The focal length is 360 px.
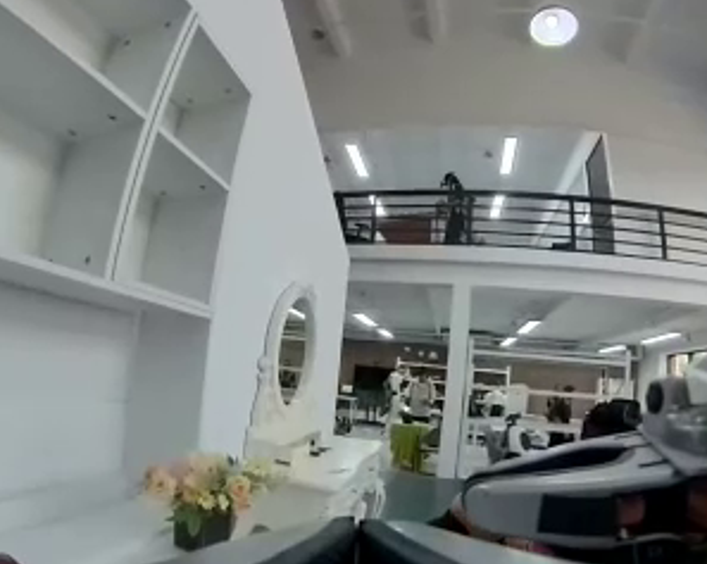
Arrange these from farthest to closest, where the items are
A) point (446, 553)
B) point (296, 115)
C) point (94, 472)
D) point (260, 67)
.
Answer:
point (296, 115)
point (260, 67)
point (94, 472)
point (446, 553)

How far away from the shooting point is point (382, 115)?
524.9cm

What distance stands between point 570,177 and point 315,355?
552.2cm

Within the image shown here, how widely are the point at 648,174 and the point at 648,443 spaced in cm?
636.7

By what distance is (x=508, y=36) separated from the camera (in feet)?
15.922

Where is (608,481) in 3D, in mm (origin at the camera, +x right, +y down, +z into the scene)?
(111, 82, 119)

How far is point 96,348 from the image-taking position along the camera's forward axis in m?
0.746

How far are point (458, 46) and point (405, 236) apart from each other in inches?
126.40

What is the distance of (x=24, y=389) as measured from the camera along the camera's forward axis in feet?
1.831

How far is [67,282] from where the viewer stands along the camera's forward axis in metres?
0.504

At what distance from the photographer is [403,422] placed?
5.635 metres

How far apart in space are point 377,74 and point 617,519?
6.226 meters

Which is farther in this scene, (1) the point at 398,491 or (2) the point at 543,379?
(2) the point at 543,379

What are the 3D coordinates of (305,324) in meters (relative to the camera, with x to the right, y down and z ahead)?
(-0.277, 0.246, 2.056)

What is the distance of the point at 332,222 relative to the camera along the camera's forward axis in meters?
2.451

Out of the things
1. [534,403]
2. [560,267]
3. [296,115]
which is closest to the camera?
[296,115]

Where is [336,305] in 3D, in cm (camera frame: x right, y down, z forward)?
(-12.0, 16.9, 256.7)

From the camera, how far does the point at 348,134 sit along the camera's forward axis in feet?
18.091

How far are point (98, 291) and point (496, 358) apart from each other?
5.846 m

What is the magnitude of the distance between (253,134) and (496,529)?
5.132 ft

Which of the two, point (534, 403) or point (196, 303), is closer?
point (196, 303)

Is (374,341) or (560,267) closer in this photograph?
(560,267)

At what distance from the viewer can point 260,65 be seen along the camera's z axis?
1461 millimetres
